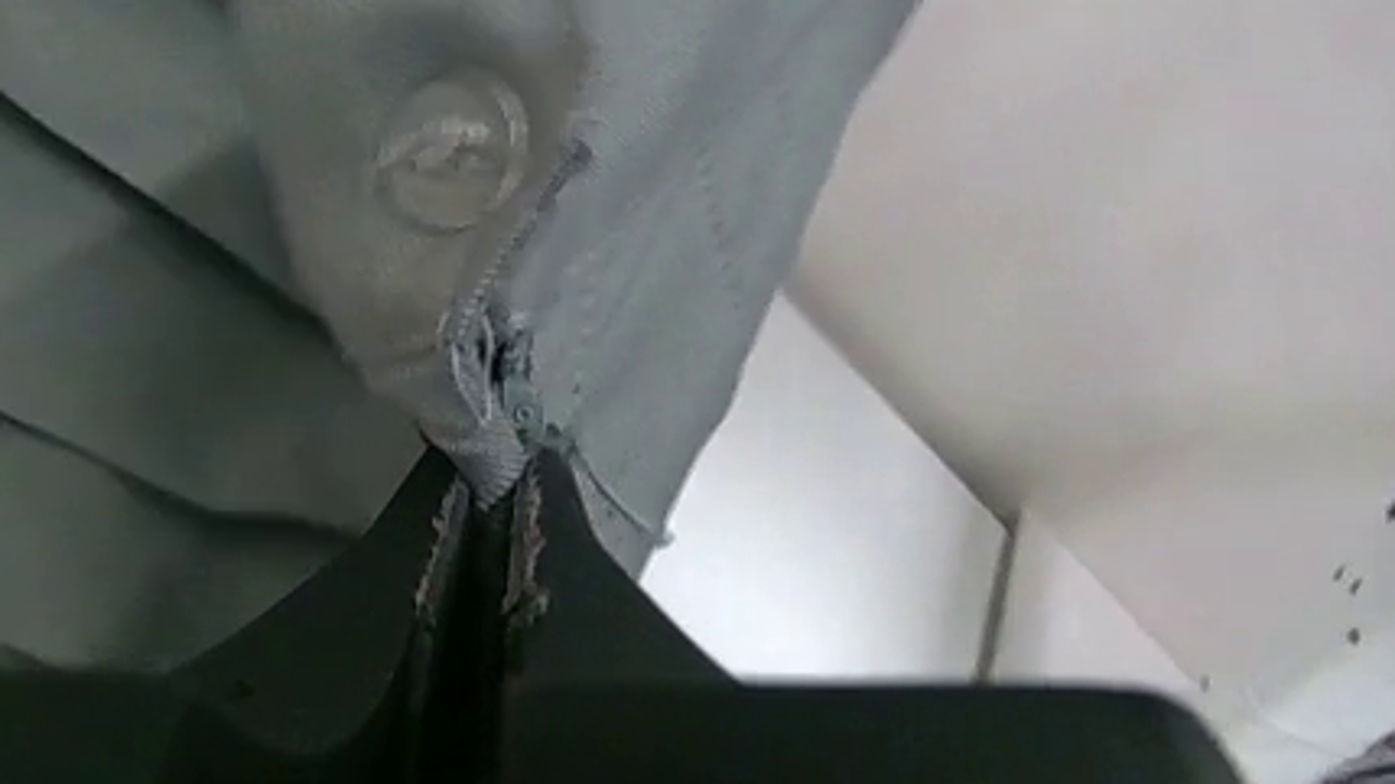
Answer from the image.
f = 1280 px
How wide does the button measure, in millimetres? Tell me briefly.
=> Around 16 millimetres, I'd say.
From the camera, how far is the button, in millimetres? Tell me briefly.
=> Depth: 139 millimetres.
